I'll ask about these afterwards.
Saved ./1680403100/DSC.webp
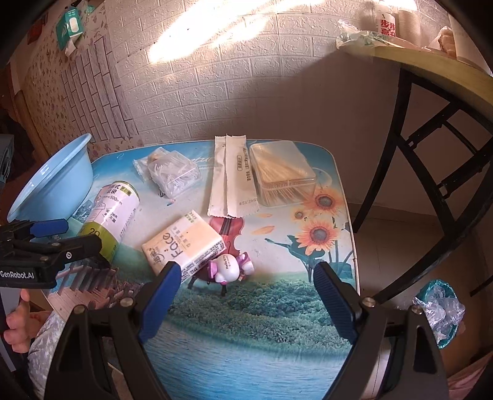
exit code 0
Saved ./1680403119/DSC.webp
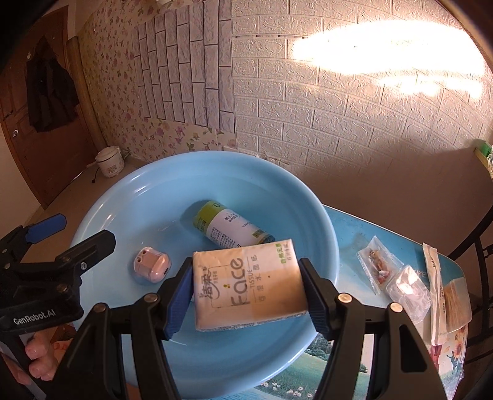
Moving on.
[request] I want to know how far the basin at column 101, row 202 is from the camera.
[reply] ~0.175 metres.
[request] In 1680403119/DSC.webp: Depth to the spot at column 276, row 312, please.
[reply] ~0.088 metres.
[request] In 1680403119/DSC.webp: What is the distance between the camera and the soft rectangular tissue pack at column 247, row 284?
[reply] ~0.097 metres.
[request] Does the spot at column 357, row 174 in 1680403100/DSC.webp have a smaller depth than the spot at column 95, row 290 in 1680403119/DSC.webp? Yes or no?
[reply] No.
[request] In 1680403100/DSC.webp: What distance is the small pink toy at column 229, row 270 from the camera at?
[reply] ~0.132 metres.
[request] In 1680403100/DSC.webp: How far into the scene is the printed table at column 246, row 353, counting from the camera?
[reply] ~0.103 metres.
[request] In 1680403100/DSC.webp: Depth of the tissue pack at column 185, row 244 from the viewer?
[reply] ~0.146 metres.
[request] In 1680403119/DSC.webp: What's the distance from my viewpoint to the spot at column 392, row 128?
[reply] ~0.405 metres.
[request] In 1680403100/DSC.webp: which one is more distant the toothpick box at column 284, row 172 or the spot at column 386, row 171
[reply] The spot at column 386, row 171.
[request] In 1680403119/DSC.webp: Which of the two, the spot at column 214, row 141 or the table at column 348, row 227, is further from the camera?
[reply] The spot at column 214, row 141.
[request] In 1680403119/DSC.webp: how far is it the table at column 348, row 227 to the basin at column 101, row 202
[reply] ~0.347 metres.
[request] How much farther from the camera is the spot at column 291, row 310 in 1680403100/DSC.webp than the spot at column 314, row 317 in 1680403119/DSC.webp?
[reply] 0.042 metres.
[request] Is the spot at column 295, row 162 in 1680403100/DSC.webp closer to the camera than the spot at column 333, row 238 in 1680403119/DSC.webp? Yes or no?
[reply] No.
